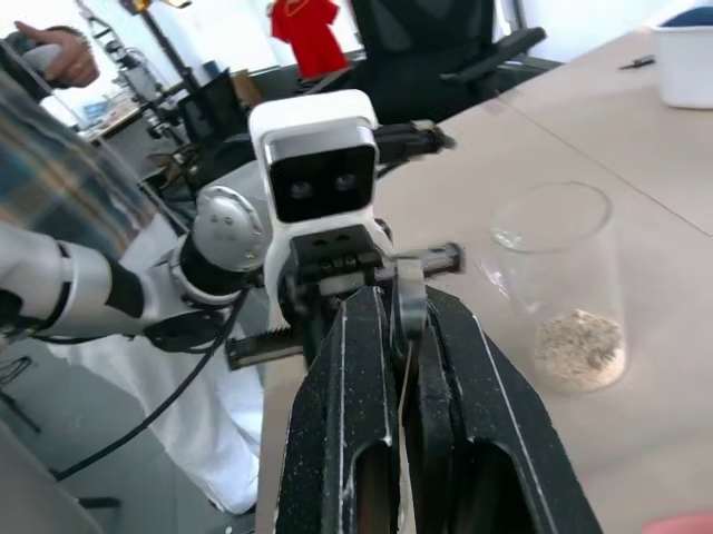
Q1. Which one's nearer, the spot at (353, 167) or the spot at (233, 435)?
A1. The spot at (353, 167)

Q2. the camera and the spot at (210, 236) less than 530 millimetres apart?
A2. Yes

Q3. what depth is the spot at (474, 47) at
A3. Approximately 1031 millimetres

